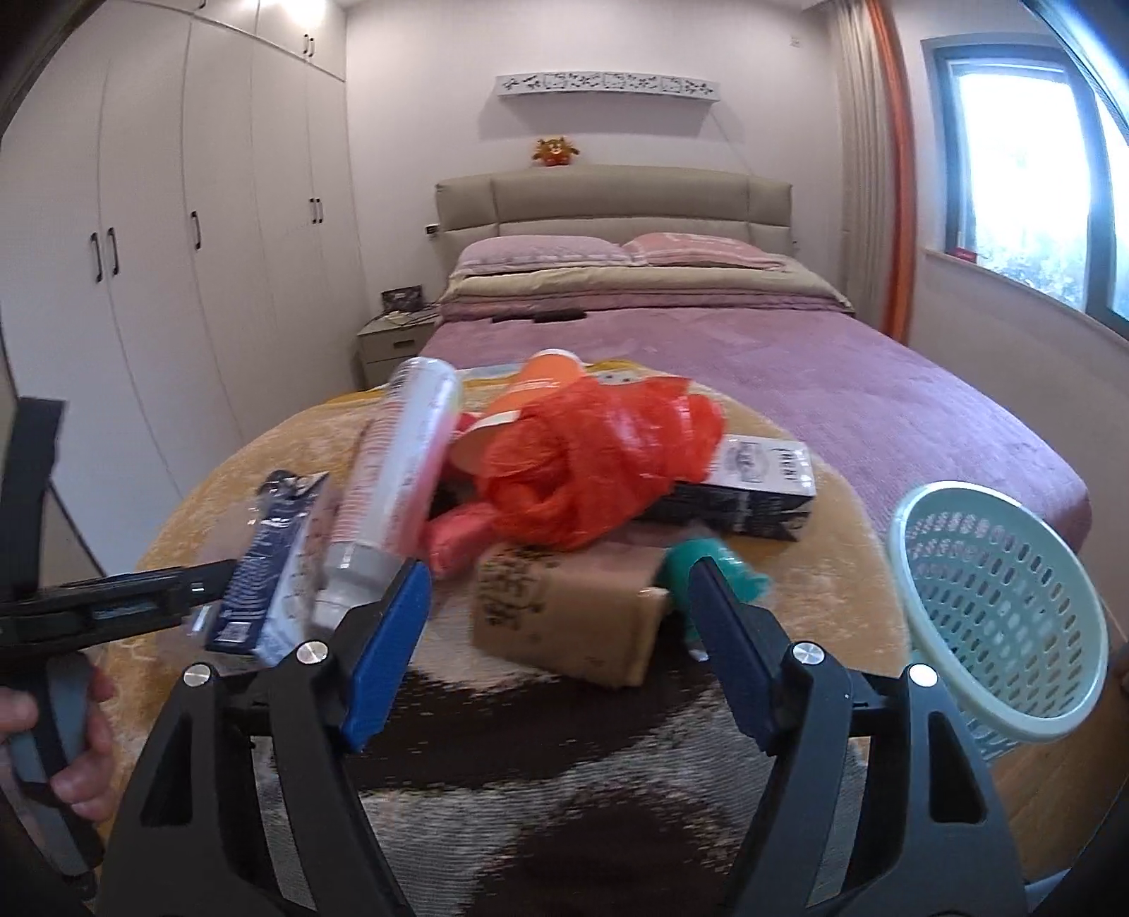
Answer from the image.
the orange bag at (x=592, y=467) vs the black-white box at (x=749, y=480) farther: The black-white box.
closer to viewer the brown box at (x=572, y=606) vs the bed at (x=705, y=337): The brown box.
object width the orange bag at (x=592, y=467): 3 inches.
